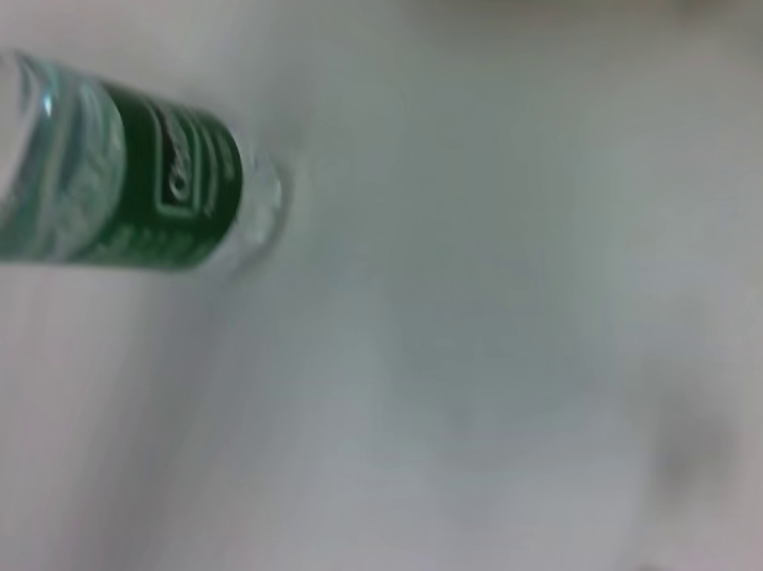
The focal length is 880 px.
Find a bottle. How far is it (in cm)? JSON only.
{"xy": [92, 172], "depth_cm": 24.3}
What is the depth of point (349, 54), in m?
0.322
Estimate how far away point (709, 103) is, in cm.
26.6
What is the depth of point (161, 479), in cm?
33.2
